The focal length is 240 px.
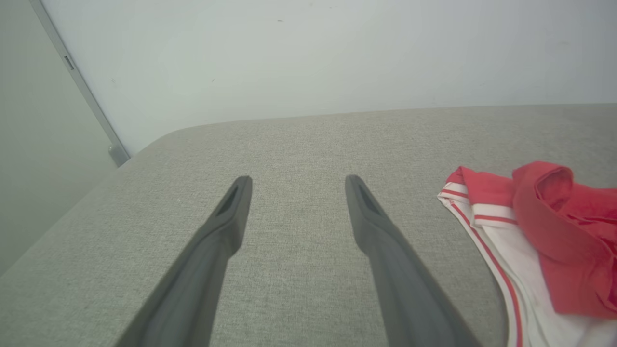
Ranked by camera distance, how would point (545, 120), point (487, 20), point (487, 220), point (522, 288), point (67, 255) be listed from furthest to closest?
point (487, 20)
point (545, 120)
point (67, 255)
point (487, 220)
point (522, 288)

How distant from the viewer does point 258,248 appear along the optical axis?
8.40 inches

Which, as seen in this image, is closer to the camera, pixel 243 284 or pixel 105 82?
pixel 243 284

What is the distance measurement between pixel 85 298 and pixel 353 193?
26.2 cm

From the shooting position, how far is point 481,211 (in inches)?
7.59

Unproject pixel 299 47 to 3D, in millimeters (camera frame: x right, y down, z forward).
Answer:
(-22, -288, 570)

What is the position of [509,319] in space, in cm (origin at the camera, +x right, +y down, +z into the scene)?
(13.4, 10.3, 14.7)

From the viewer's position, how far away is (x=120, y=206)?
0.965 feet

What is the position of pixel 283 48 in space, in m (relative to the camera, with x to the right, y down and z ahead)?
(-0.062, -0.288, 0.573)

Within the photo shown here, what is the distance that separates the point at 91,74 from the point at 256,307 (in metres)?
0.860

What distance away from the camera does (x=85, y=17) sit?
0.566m

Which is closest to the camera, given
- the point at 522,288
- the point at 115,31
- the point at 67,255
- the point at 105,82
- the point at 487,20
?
the point at 522,288

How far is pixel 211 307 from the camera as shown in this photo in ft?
0.218

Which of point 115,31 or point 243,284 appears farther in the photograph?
point 115,31

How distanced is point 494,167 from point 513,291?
14.6 cm

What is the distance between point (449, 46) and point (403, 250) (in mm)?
632

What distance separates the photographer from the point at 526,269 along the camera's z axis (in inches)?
6.70

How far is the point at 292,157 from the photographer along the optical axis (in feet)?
1.073

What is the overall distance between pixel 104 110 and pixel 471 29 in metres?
1.056

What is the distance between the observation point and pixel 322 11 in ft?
1.707

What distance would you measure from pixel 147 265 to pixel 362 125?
343 mm

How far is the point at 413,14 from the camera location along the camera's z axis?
505 millimetres

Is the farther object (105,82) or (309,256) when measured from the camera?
(105,82)
